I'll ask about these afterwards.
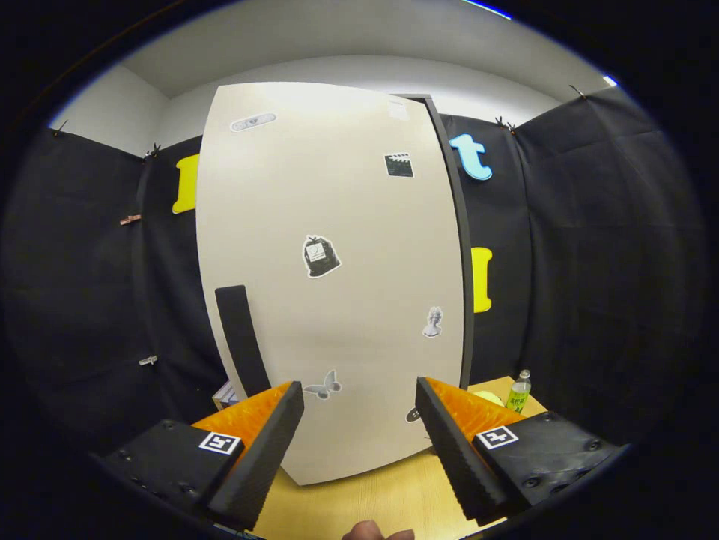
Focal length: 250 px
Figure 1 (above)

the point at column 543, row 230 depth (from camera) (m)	0.848
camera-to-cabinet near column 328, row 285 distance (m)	0.279
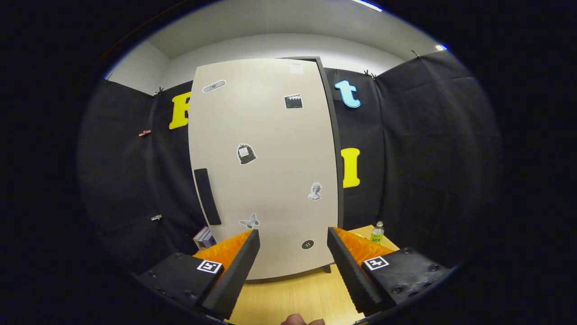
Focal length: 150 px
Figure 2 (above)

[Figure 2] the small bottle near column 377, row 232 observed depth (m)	0.518
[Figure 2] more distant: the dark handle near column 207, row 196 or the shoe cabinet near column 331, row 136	shoe cabinet
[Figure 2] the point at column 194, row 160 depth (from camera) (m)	0.248
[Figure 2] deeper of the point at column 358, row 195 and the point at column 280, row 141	point at column 358, row 195
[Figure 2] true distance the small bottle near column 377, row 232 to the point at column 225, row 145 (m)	0.684
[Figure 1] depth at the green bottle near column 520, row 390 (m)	0.471
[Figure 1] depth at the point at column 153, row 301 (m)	0.741
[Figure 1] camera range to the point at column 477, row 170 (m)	0.882
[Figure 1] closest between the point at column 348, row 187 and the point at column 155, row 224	point at column 348, row 187
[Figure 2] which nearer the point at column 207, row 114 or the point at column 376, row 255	point at column 376, row 255
